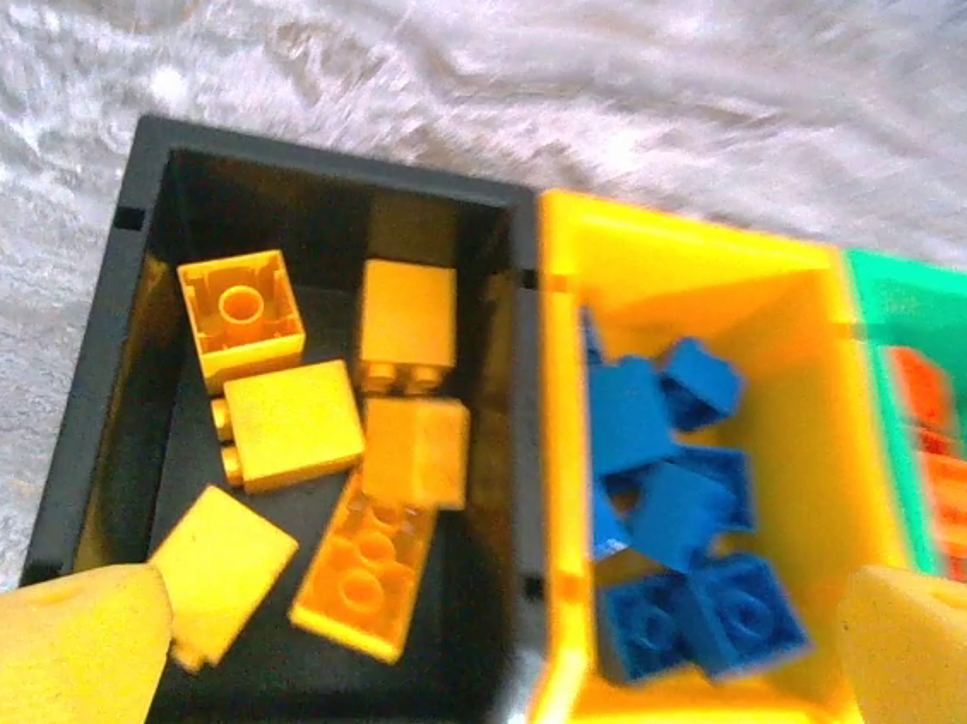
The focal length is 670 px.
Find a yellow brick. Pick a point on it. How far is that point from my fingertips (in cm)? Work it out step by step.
Where the fingertips would meet: at (502, 604), depth: about 9.3 cm
Yellow brick: at (223, 555), depth: about 19.4 cm
Ahead = object depth - fingertip depth = 19.4 - 9.3 = 10.1 cm
Right of the fingertips: about -7.9 cm
Down from the fingertips: about 2.4 cm
Straight-line distance = sqrt(ahead^2 + right^2 + down^2) = sqrt(10.1^2 + (-7.9)^2 + 2.4^2) = 13.0 cm
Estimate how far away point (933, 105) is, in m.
0.444
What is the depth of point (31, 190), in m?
0.247
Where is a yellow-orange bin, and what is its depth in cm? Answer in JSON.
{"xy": [661, 278], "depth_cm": 25.4}
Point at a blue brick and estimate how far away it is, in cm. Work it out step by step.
Pixel: (741, 625)
Edge pixels: (685, 642), (785, 592)
Size in the image = sqrt((785 - 685)^2 + (642 - 592)^2) = 112 px
Actual size: about 3.8 cm
Distance from the camera = focal length * actual size / size in the image = 670 * 3.8 / 112 = 22.7 cm
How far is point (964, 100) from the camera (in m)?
0.457
